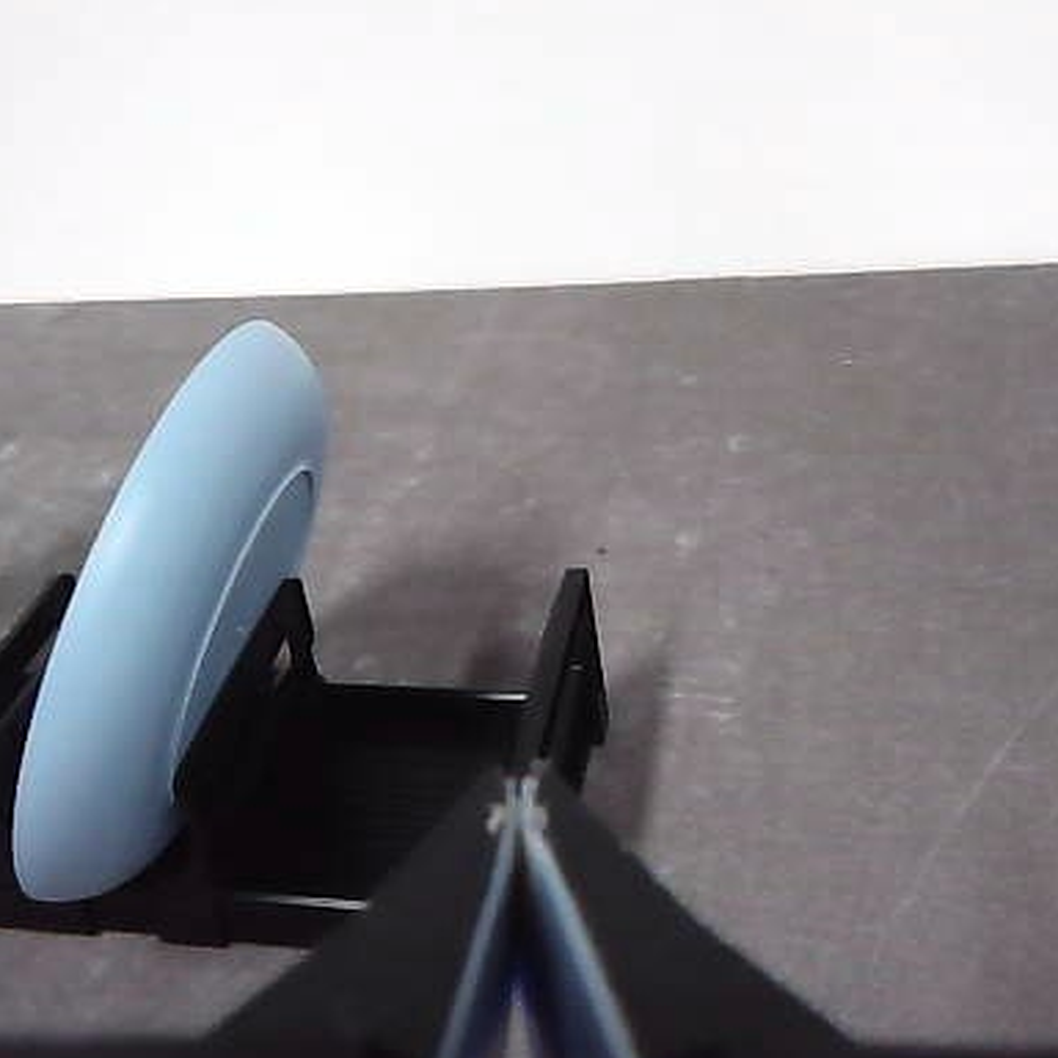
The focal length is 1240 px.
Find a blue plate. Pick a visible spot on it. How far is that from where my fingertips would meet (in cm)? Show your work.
Where the fingertips would meet: pixel (519, 801), depth ≈ 13.4 cm
Blue plate: pixel (202, 538), depth ≈ 33.2 cm
Ahead = object depth - fingertip depth = 33.2 - 13.4 = 19.8 cm
Right of the fingertips ≈ -8.5 cm
Down from the fingertips ≈ -3.2 cm
Straight-line distance = sqrt(ahead^2 + right^2 + down^2) = sqrt(19.8^2 + (-8.5)^2 + (-3.2)^2) = 21.8 cm
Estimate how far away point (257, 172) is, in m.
0.807
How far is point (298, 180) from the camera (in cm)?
80.6
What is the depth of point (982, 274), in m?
0.746
